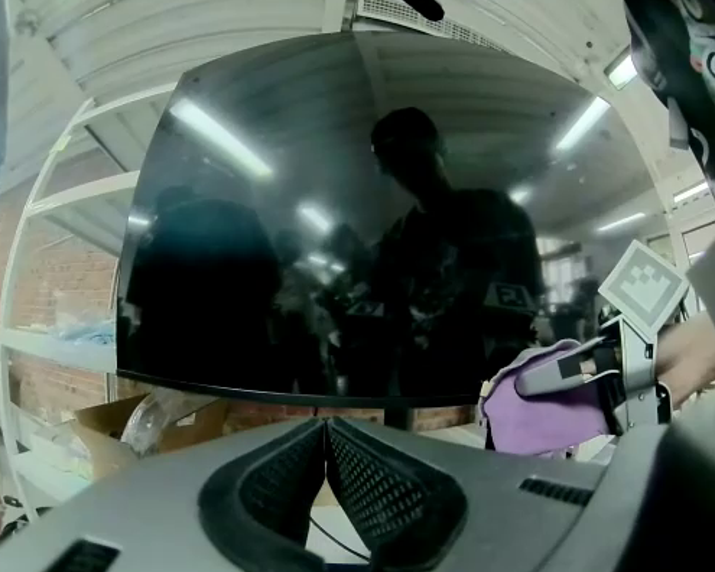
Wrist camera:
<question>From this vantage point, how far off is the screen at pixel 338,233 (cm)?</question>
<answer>That's 26.1 cm.</answer>
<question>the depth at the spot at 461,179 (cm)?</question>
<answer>Roughly 27.0 cm.</answer>
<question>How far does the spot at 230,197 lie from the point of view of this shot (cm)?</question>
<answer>28.3 cm, roughly.</answer>
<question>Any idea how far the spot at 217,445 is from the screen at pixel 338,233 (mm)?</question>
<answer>That's roughly 239 mm.</answer>
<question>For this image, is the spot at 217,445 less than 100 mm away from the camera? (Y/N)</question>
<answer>Y</answer>
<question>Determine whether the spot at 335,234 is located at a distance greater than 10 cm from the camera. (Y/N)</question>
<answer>Y</answer>
